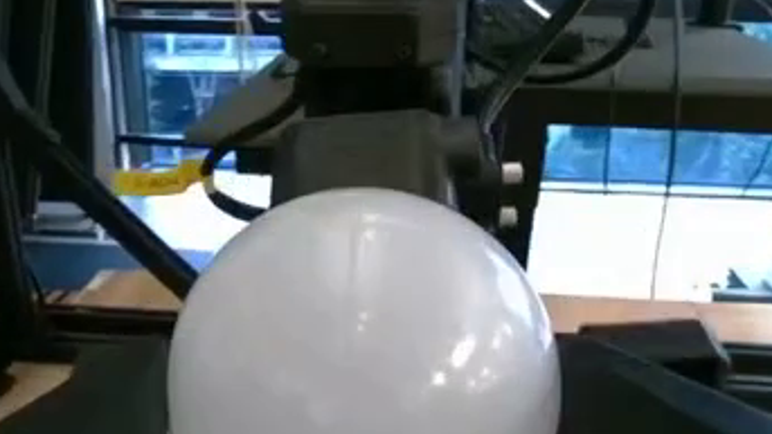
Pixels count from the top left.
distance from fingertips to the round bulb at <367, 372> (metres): 0.015
